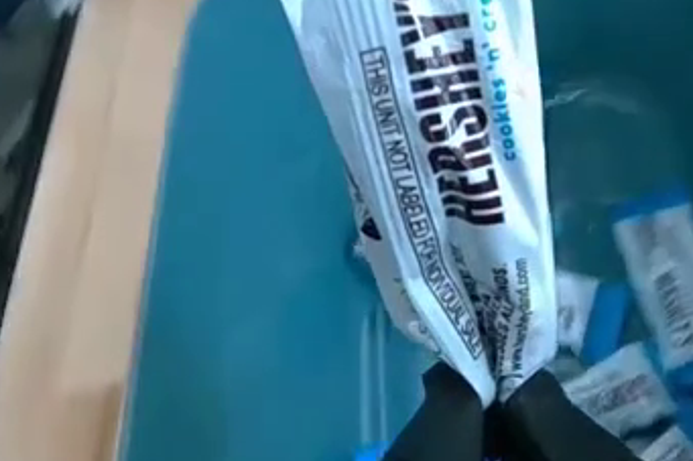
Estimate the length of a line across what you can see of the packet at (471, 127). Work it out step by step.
True span ≈ 2.9 cm
Endpoints: (346, 171), (542, 103)
Apparent span = √((542 − 346)² + (171 − 103)²) = 207 px
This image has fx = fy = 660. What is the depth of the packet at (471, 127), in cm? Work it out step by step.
Depth = focal length × true span / apparent span = 660 × 2.9 / 207 = 9.2 cm
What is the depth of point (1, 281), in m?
0.396
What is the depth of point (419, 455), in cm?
7.5
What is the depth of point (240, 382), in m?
0.220
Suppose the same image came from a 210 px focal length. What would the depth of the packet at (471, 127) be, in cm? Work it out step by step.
Depth = focal length × true span / apparent span = 210 × 2.9 / 207 = 2.9 cm
